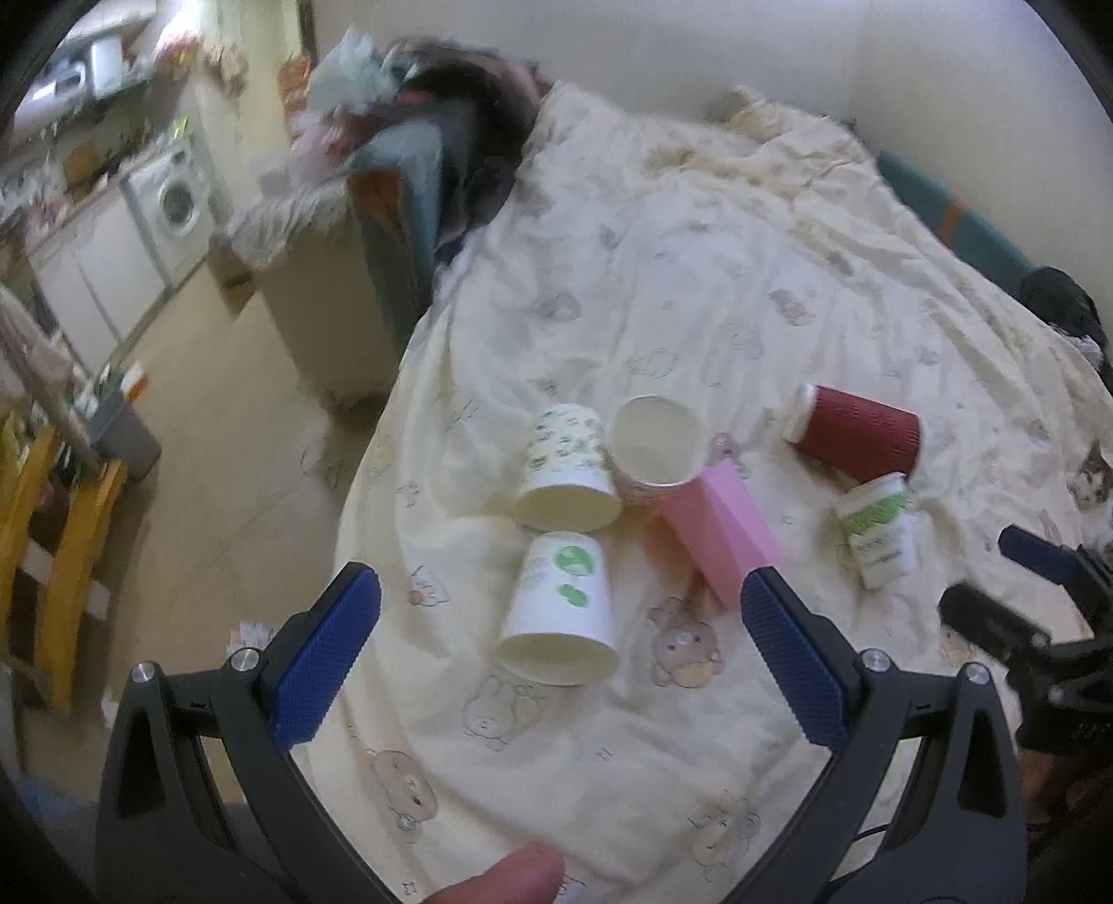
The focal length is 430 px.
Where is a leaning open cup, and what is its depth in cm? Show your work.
Position in the image: (657, 444)
Opposite edges: (613, 419), (702, 468)
Apparent size = sqrt((702 - 613)**2 + (468 - 419)**2) = 102 px
Real size ~ 6.8 cm
Depth = focal length * real size / apparent size = 430 * 6.8 / 102 = 28.7 cm
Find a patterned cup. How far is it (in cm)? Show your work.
Position in the image: (567, 463)
Opposite edges: (526, 459), (615, 484)
Apparent size = sqrt((615 - 526)**2 + (484 - 459)**2) = 92 px
Real size ~ 6.0 cm
Depth = focal length * real size / apparent size = 430 * 6.0 / 92 = 28.0 cm
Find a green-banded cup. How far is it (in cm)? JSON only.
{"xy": [876, 533], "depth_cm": 26.5}
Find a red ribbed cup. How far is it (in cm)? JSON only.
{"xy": [855, 432], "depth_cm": 30.8}
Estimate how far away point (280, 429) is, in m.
0.985
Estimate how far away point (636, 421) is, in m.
0.287
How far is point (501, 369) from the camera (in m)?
0.352
